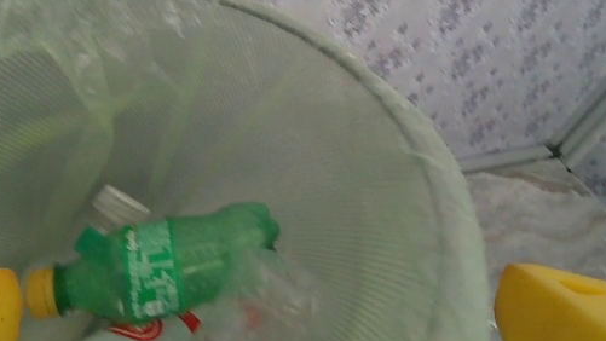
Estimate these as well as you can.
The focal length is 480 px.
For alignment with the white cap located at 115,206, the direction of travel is left.
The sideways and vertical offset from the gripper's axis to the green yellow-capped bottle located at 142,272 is 6.7cm to the left and 13.6cm down.
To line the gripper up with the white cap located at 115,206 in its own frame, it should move 10.3cm to the left and 14.0cm down.
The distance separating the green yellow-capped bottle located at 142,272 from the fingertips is 21.0cm.
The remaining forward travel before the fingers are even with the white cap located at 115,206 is 21.8cm.
